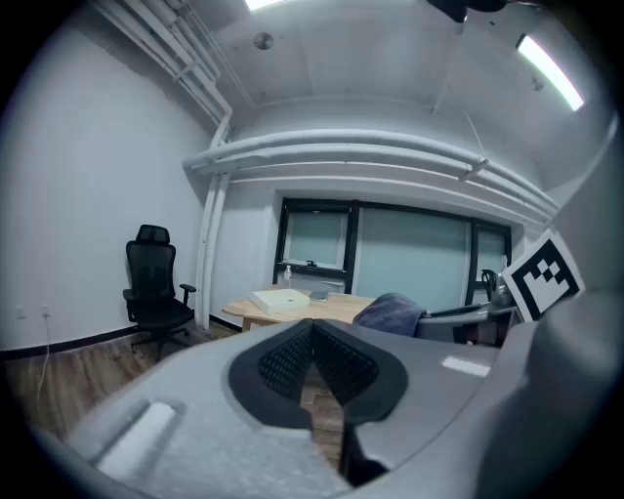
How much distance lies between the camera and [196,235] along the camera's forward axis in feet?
5.76

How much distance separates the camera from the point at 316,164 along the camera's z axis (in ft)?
4.70

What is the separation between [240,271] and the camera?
1673 mm

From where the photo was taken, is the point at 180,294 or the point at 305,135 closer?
the point at 305,135

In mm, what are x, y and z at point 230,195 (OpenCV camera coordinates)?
(-1093, -723, 1782)

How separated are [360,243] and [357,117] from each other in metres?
1.55

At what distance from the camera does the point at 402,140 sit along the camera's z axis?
34.44 inches

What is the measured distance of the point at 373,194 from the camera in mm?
1479

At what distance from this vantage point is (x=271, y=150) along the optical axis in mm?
1286

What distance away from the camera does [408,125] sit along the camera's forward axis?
1259 millimetres

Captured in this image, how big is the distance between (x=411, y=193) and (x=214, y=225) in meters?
2.24

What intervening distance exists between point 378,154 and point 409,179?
0.55 metres

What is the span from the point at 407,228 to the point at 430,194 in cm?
49.5

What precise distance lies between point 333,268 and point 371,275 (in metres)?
0.47

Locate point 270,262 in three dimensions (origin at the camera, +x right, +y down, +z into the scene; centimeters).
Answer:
(-49.2, 15.3, 173.4)

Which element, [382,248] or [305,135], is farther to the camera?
[382,248]

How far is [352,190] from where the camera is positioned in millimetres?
1479

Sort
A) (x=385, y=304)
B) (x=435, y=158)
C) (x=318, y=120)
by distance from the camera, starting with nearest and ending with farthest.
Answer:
(x=385, y=304) → (x=435, y=158) → (x=318, y=120)

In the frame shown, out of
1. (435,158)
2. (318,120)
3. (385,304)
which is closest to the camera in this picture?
(385,304)

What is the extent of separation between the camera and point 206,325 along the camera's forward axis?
58.71 inches

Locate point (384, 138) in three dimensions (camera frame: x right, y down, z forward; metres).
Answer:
(0.557, -0.858, 0.908)

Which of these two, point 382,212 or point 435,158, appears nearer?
point 435,158

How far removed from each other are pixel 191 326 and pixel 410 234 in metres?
2.98
